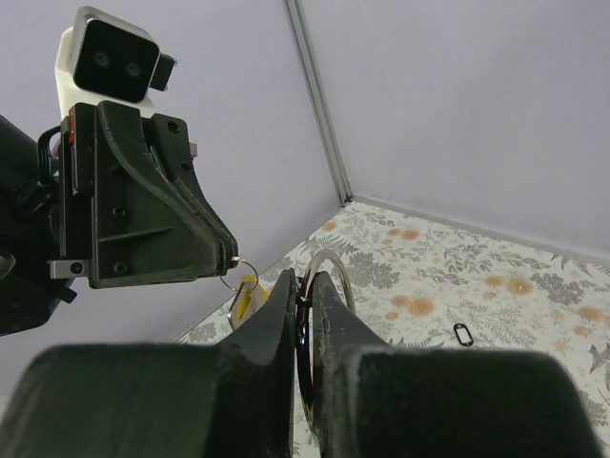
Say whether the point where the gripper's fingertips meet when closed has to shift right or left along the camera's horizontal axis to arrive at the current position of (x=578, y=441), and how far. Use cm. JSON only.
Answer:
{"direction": "right", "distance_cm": 2.2}

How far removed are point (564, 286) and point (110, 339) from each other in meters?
0.861

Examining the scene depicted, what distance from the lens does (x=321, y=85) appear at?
0.913 metres

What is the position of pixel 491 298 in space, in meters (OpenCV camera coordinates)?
(0.317, 0.112, 0.643)

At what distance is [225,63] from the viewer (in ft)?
2.539

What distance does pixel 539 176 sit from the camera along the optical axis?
0.657 metres

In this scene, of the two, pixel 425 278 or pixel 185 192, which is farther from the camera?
pixel 425 278

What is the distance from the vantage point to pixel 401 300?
2.295 ft

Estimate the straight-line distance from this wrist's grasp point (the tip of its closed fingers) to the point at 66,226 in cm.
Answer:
13.9

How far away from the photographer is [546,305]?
60.0cm

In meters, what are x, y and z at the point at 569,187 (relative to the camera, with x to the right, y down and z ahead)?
(0.446, -0.078, 0.630)

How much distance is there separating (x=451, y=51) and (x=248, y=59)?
1.363 feet

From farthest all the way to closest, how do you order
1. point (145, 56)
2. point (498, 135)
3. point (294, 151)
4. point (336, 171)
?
1. point (336, 171)
2. point (294, 151)
3. point (498, 135)
4. point (145, 56)

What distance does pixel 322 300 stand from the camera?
0.363 ft

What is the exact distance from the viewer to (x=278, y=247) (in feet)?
3.256

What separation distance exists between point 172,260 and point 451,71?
0.658m

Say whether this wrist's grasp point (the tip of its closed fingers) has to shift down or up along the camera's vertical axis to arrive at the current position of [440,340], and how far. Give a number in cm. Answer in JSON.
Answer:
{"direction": "down", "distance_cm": 15.5}

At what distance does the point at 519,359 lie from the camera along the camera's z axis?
34mm

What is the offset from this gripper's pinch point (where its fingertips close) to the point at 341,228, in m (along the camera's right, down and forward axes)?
(0.085, -0.031, 0.799)

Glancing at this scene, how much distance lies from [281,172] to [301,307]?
2.799 ft

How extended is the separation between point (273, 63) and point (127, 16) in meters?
0.310

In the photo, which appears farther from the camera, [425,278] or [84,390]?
[425,278]

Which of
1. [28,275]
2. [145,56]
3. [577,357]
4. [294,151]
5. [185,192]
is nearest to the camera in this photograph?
[185,192]

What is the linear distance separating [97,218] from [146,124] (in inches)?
2.53

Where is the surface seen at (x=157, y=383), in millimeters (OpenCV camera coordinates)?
(-13, 13, 33)

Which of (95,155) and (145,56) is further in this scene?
(145,56)

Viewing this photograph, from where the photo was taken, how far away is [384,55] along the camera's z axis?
0.742m
